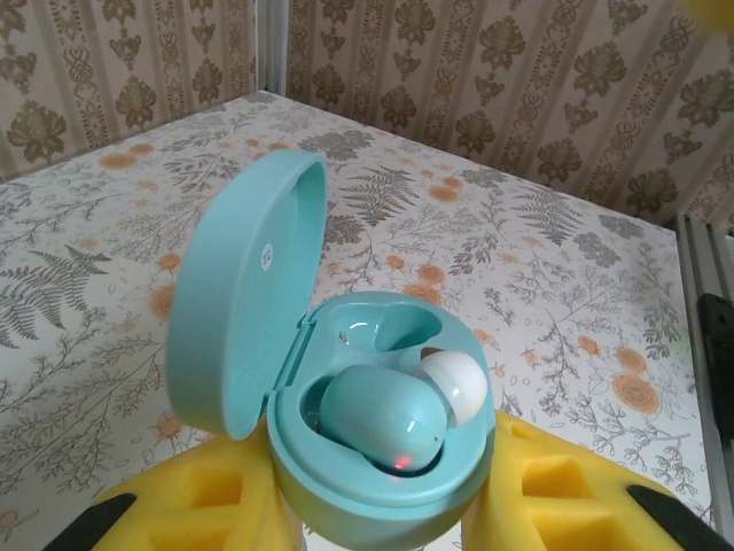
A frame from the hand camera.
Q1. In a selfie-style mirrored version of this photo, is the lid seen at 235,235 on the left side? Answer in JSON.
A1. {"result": "no"}

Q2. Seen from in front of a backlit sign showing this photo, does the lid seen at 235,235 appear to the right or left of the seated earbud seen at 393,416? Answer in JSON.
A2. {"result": "left"}

